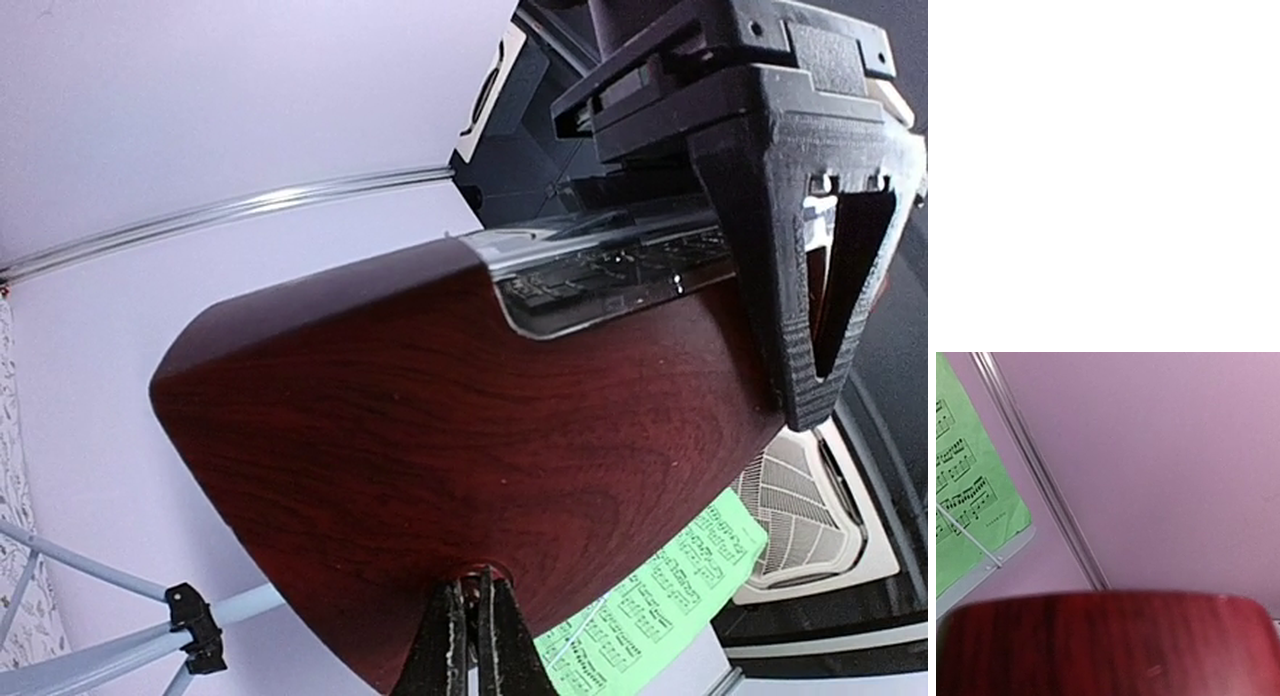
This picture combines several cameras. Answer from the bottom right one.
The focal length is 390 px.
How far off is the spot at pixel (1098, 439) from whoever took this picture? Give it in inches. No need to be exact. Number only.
30

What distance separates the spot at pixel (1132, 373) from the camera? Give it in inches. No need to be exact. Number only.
25

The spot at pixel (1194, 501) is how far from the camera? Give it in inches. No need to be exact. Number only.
28

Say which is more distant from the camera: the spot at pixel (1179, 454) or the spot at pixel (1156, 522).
spot at pixel (1156, 522)

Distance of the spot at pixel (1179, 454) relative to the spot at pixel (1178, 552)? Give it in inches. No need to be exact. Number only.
9

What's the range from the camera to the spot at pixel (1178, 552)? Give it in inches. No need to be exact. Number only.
32

